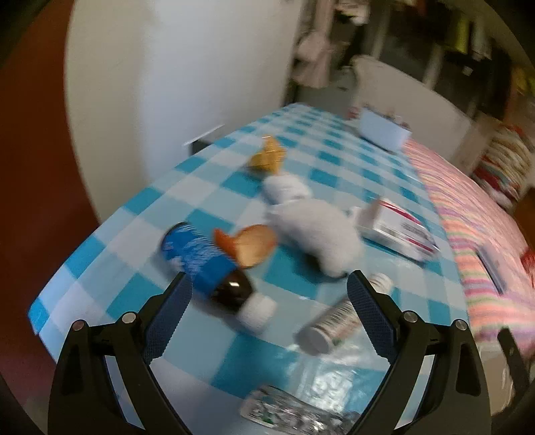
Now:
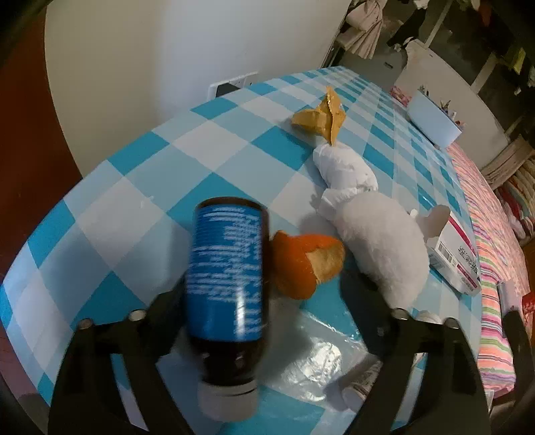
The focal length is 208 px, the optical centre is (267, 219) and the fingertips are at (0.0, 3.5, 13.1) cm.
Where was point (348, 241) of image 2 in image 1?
[289, 233]
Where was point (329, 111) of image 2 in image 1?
[270, 151]
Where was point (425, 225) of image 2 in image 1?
[363, 214]
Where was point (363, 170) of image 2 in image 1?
[296, 186]
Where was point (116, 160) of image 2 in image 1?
[130, 206]
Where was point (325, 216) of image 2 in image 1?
[275, 223]
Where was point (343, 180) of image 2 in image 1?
[283, 196]
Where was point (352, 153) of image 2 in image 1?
[291, 176]
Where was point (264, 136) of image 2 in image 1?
[229, 179]
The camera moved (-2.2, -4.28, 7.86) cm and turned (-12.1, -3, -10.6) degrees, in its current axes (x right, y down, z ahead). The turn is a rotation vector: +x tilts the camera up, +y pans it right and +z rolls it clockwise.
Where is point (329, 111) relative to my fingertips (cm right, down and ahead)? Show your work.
Match in image 1: (270, 151)
Lens distortion: too large to triangulate
Estimated depth ~ 18.3 cm
Right of the camera ~ 6.2 cm
Down from the camera ~ -11.0 cm
Offset = (right, down, depth) - fingertips = (6.2, -11.0, 18.3) - (0.0, 3.5, 13.1) = (6.2, -14.5, 5.2) cm
Would closing now pinch that exact spot? no
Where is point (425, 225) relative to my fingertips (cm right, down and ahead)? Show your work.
Match in image 1: (363, 214)
Lens distortion: too large to triangulate
Estimated depth ~ 19.3 cm
Right of the camera ~ 18.6 cm
Down from the camera ~ 0.7 cm
Offset = (right, down, depth) - fingertips = (18.6, 0.7, 19.3) - (0.0, 3.5, 13.1) = (18.6, -2.8, 6.2) cm
Would closing now pinch that exact spot? no
